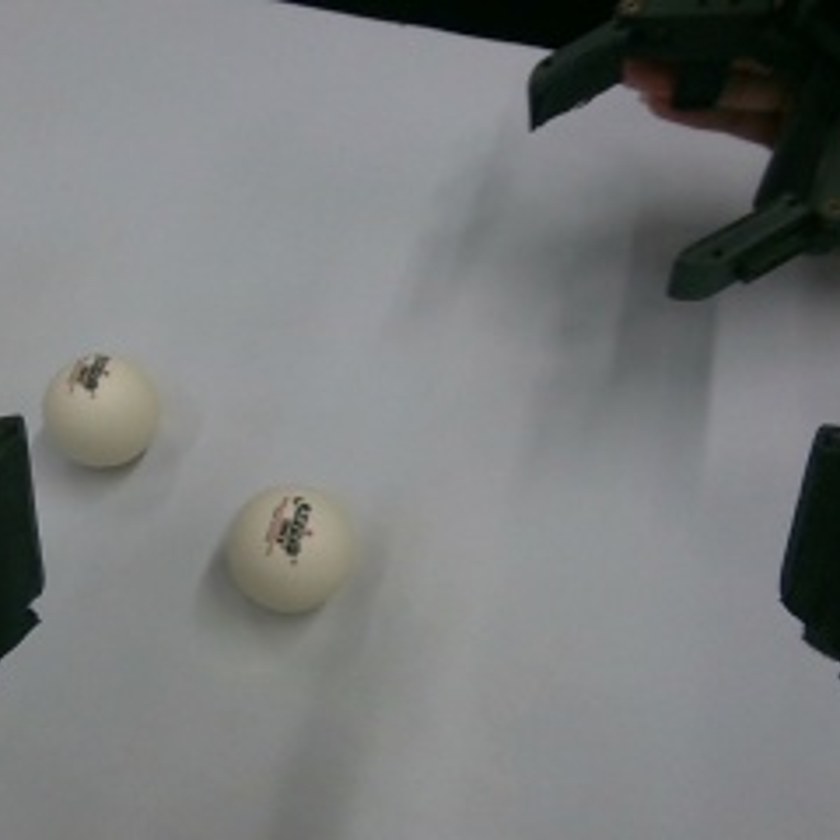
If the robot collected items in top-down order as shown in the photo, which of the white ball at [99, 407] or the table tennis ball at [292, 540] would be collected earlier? The white ball.
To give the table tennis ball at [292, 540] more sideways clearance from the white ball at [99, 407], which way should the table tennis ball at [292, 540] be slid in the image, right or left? Right.
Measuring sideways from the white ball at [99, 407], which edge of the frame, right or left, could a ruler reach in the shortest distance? Left.
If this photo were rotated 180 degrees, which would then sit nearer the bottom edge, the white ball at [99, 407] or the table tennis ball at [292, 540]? The white ball.
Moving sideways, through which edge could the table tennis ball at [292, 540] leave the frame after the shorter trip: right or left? Left.
